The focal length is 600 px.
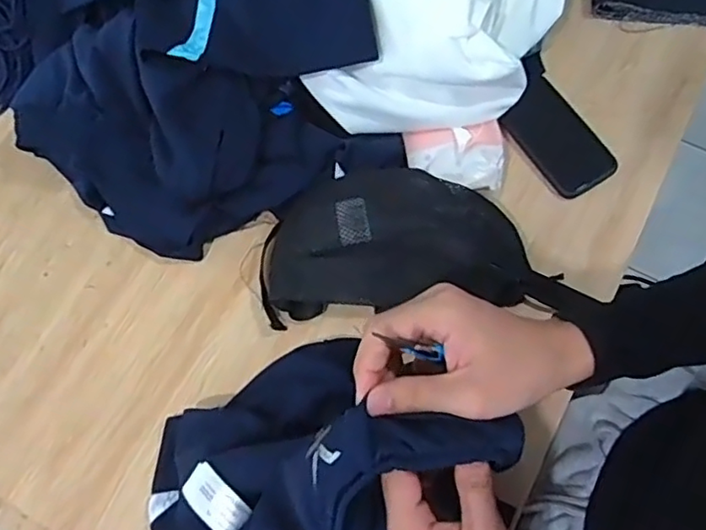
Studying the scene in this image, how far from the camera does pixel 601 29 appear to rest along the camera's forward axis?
73.6cm

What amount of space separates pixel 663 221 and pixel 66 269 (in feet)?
4.493

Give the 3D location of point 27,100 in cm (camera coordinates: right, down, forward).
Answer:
(-34.1, -17.3, 65.3)

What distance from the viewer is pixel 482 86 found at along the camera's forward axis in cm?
62.8

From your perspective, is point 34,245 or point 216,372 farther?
point 34,245

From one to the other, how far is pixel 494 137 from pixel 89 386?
0.508 metres

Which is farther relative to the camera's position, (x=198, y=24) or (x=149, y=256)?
(x=149, y=256)

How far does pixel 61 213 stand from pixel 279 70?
12.30 inches

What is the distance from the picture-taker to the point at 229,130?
1.965ft

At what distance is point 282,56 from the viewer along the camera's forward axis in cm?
59.7

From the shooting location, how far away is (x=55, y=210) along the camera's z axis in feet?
2.334

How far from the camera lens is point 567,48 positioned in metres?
0.723

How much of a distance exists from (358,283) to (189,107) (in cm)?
23.4

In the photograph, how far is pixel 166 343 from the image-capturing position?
2.125 feet

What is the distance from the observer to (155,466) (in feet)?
1.970

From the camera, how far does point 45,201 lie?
0.716 metres

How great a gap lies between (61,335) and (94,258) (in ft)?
0.292

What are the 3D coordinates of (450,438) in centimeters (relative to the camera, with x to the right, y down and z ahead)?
(6.1, 10.8, 37.4)

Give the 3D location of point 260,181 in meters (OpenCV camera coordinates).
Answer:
(-0.100, -0.090, 0.660)

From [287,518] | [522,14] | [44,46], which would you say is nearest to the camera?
[287,518]

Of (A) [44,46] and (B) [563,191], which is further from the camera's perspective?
(A) [44,46]

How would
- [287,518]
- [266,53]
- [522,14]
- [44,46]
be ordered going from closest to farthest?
[287,518] → [266,53] → [522,14] → [44,46]

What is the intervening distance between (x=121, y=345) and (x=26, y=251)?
0.539 feet
